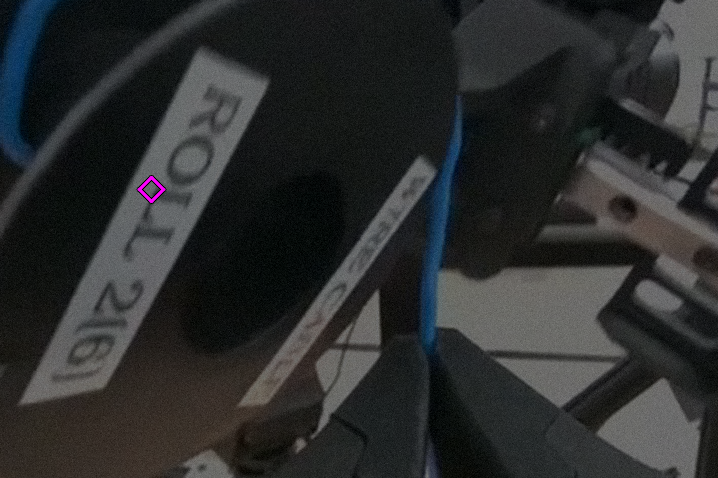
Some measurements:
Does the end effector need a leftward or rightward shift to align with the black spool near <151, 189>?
left
